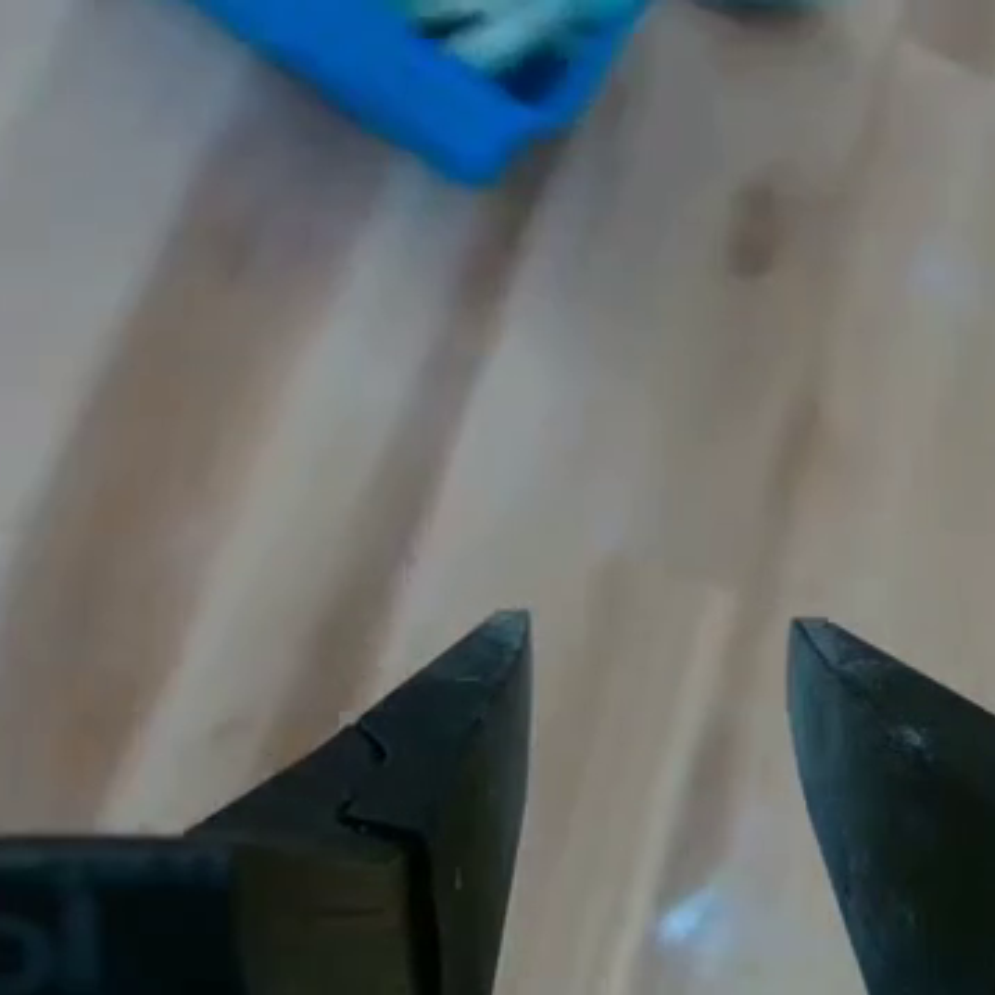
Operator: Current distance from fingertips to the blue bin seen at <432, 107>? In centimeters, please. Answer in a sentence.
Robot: The distance separating the blue bin seen at <432, 107> from the fingertips is 16.3 cm.
